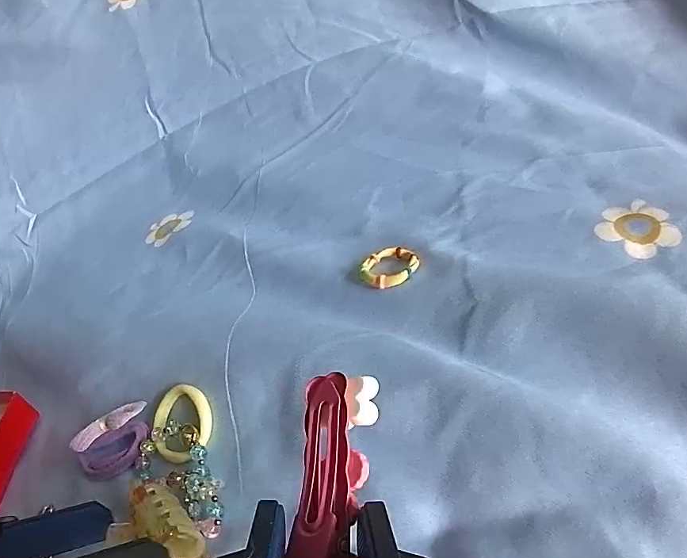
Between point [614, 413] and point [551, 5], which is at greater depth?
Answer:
Point [551, 5], it's more distant.
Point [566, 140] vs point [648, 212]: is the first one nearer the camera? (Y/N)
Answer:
N
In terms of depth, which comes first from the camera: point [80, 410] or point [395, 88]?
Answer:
Point [80, 410] is closest.
